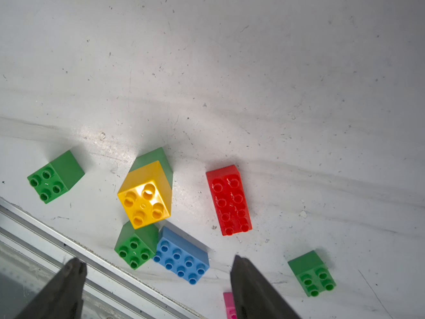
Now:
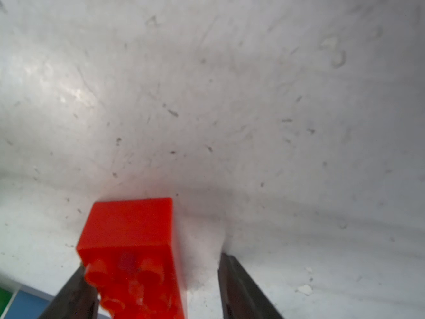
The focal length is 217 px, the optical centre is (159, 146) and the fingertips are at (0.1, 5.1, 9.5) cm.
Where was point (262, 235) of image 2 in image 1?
[279, 181]
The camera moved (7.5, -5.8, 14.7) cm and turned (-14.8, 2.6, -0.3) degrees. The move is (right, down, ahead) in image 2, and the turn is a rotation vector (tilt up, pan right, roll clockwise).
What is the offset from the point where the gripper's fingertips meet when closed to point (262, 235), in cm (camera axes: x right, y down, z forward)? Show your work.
Same point in image 1: (279, 181)
Lens distortion: small
With the camera's turn undone = (279, 181) rotated by (14.8, -2.6, 0.3) degrees = (265, 125)
Disparity in y = 125 − 235 = -110 px
Pixels from centre = 125 − 146 = -21 px
Depth = (focal length × move down − pixels from centre × move ahead) ÷ disparity = (217 × (-5.8) − (-21) × 14.7) ÷ (-110) = (-1258.6 − (-308.7)) ÷ (-110) = -949.9 ÷ (-110) = 8.6 cm
Right of the camera ≈ 4.1 cm
Down from the camera ≈ 3.3 cm
Offset = (right, down, depth) − fingertips = (4.1, 3.3, 8.6) − (0.1, 5.1, 9.5) = (4.0, -1.8, -0.9) cm
Between the fingers? no
